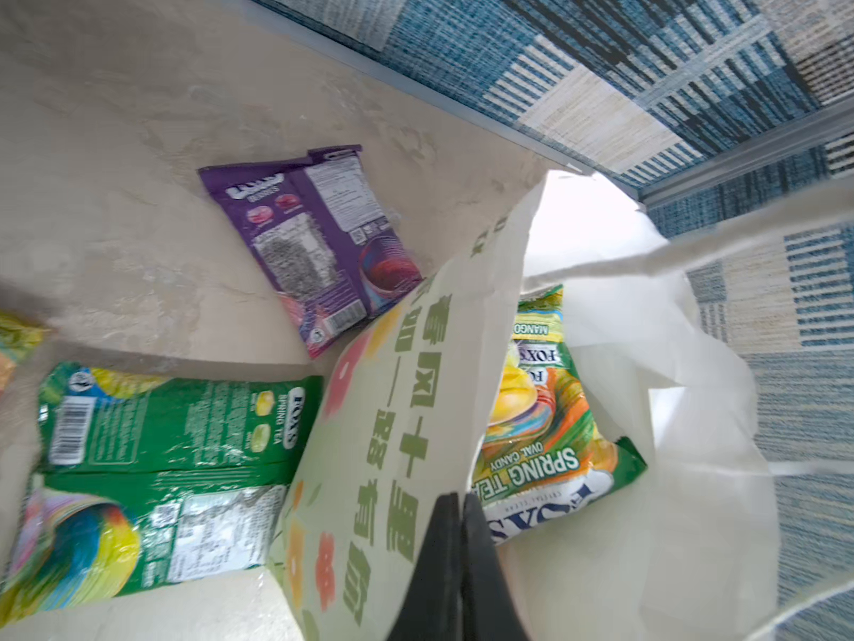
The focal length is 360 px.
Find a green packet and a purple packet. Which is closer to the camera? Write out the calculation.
Green packet: pixel (169, 459), depth ≈ 23.2 cm
Purple packet: pixel (301, 208), depth ≈ 30.4 cm
Comparison: 23.2 < 30.4
Closer: green packet
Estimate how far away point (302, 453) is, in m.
0.282
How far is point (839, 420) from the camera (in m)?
0.483
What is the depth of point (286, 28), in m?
0.351
